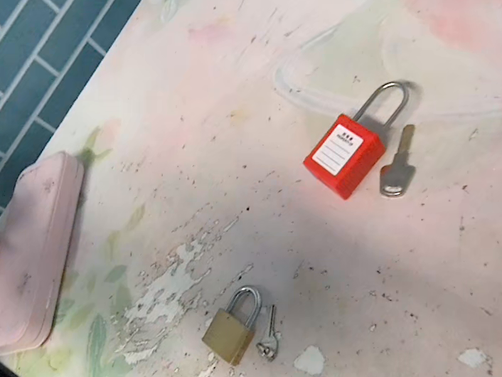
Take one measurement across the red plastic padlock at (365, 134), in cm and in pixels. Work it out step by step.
True size ≈ 4.1 cm
Edges: (340, 115), (385, 150)
Apparent size = √((385 − 340)² + (150 − 115)²) = 57 px
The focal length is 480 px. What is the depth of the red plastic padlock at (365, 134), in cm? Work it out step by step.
Depth = focal length × true size / apparent size = 480 × 4.1 / 57 = 34.5 cm
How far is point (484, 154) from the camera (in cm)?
30.7
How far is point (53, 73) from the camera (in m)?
0.65
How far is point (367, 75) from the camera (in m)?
0.38
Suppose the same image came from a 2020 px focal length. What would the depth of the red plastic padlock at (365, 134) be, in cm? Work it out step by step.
Depth = focal length × true size / apparent size = 2020 × 4.1 / 57 = 145.3 cm
